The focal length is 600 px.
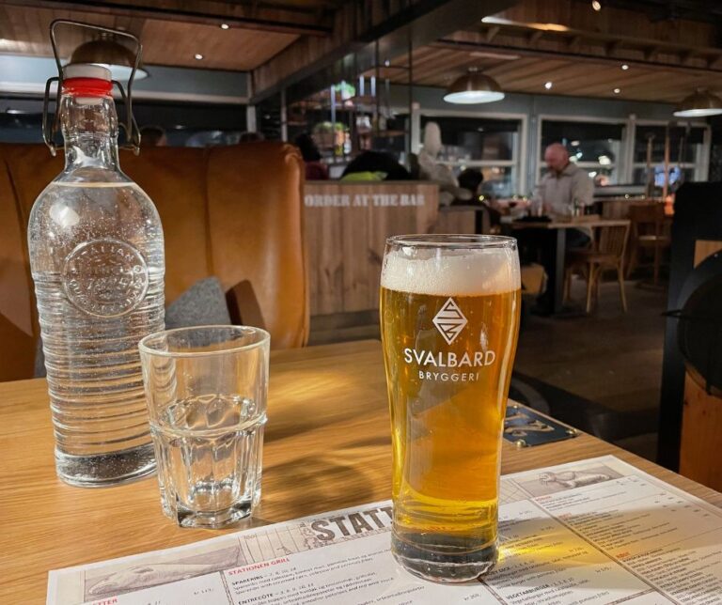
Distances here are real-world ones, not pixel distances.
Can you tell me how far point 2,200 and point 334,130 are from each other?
529 cm

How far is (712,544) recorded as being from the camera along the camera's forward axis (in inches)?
17.8

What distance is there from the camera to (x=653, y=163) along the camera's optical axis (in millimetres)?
10594

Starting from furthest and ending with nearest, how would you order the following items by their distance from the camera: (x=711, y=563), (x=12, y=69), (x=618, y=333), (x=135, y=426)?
(x=12, y=69) → (x=618, y=333) → (x=135, y=426) → (x=711, y=563)

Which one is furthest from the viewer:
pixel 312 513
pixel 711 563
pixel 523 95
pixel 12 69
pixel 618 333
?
pixel 523 95

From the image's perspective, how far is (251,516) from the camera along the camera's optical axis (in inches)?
19.7

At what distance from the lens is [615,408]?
8.75ft

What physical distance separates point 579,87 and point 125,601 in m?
9.61

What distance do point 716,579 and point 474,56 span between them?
7.00 meters

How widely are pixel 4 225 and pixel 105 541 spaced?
1095 millimetres

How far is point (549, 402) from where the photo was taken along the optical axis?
2732mm

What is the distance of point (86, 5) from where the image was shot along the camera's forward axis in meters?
4.21

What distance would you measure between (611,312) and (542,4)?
8.41 feet

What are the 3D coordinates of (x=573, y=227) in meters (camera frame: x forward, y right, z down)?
(5.07, 1.79, -0.63)

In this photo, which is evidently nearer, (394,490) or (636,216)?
(394,490)

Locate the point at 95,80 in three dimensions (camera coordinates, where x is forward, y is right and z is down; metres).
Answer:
(0.55, -0.24, -0.20)

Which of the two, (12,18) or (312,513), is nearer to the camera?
(312,513)

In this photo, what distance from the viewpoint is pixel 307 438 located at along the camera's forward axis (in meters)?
0.66

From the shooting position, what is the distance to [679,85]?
846 centimetres

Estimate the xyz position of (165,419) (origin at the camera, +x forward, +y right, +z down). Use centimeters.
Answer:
(52, -17, 10)

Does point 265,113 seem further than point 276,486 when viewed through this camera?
Yes

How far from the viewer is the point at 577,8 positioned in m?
4.98

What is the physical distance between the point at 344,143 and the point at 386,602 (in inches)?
246
